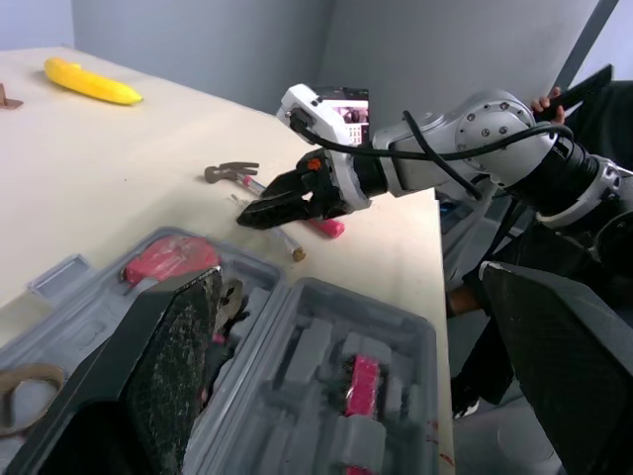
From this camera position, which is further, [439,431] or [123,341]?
[439,431]

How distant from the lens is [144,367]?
61 millimetres

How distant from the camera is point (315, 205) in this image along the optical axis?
332mm

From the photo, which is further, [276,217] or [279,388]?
[276,217]

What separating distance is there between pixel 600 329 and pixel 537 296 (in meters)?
0.02

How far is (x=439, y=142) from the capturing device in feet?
0.95

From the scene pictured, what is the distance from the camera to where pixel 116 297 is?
0.26 metres

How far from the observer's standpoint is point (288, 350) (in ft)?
0.85

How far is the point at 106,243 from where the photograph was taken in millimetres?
317

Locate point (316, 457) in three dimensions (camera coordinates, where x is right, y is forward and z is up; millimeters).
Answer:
(-2, 209, -117)

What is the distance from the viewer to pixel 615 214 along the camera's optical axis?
295 millimetres

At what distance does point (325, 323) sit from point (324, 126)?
5.79 inches

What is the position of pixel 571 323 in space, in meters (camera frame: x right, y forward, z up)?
(0.045, 0.069, -0.015)

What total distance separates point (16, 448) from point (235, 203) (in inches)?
11.30

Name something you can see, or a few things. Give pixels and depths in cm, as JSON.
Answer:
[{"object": "hammer", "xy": [229, 174], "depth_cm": 46.5}]

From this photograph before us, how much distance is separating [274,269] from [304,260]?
0.06 meters

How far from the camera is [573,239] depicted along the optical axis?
322mm

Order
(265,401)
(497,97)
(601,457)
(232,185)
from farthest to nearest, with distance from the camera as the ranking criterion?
(232,185) → (497,97) → (265,401) → (601,457)
